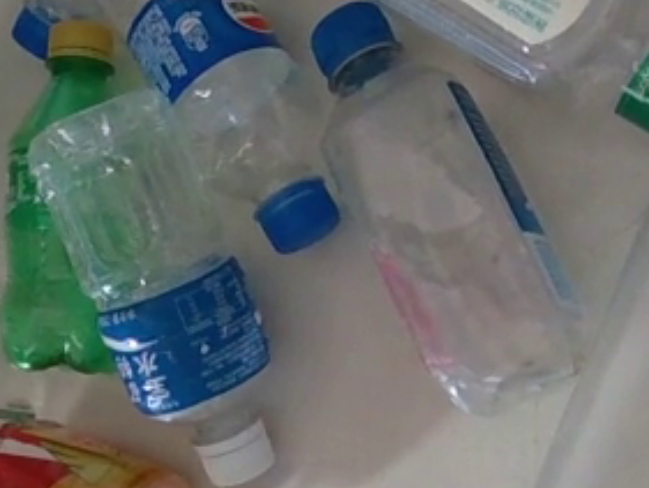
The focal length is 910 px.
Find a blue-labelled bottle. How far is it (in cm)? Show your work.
Pixel: (158, 269)
Opposite edges: (90, 108), (247, 481)
Apparent size = √((247 − 90)² + (481 − 108)²) = 405 px
Real size ≈ 16.3 cm
Distance from the camera = focal length × real size / apparent size = 910 × 16.3 / 405 = 36.6 cm
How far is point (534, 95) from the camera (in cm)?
34.1
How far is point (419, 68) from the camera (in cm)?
32.6
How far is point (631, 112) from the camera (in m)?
0.30
